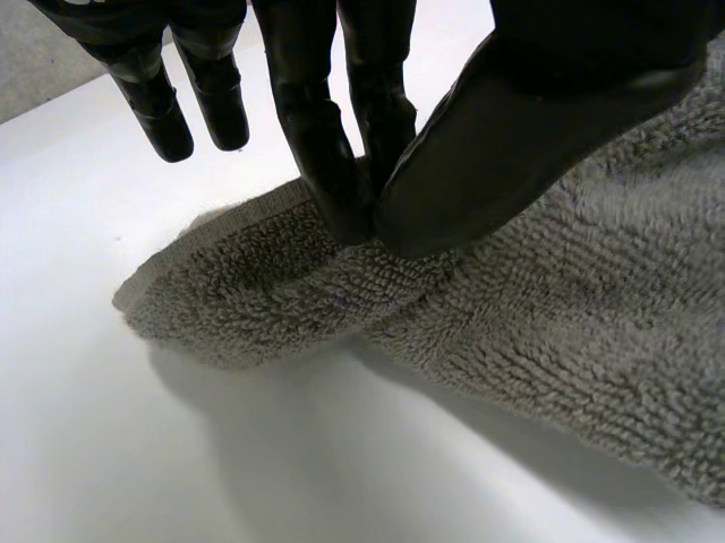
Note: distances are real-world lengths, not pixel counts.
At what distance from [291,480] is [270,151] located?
0.721ft

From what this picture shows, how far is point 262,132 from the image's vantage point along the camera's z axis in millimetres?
323

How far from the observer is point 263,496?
0.496 feet

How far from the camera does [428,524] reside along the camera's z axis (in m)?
0.137

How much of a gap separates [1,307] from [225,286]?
0.623 ft

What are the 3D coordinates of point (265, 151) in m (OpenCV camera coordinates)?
(-0.067, -0.085, 0.304)

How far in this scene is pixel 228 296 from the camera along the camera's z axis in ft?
0.485

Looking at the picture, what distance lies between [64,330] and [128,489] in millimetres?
102

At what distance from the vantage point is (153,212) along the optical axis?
0.920 feet

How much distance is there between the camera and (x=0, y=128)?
489 millimetres

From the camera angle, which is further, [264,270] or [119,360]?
[119,360]

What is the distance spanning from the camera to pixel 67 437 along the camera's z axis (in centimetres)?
18.0

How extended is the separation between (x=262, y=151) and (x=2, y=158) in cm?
29.3

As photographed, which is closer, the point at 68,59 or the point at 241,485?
the point at 241,485

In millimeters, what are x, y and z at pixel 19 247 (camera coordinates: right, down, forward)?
(-227, -19, 290)

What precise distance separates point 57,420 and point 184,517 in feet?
0.262

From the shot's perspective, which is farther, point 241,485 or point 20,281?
point 20,281

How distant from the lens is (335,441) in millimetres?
158

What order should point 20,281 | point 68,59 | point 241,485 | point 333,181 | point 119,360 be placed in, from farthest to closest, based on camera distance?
point 68,59 → point 20,281 → point 119,360 → point 241,485 → point 333,181

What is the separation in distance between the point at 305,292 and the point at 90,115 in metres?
0.423

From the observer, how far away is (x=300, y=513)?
146 millimetres

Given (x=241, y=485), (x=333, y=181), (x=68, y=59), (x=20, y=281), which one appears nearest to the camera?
(x=333, y=181)

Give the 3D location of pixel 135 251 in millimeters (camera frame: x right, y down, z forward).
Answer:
(-131, -14, 255)
